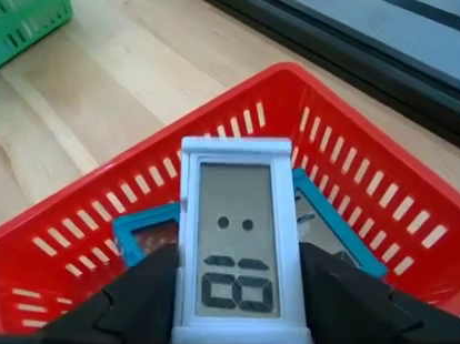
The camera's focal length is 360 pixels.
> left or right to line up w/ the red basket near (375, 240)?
right
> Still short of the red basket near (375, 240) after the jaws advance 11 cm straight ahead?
No
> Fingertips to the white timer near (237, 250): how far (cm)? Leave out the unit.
0.9
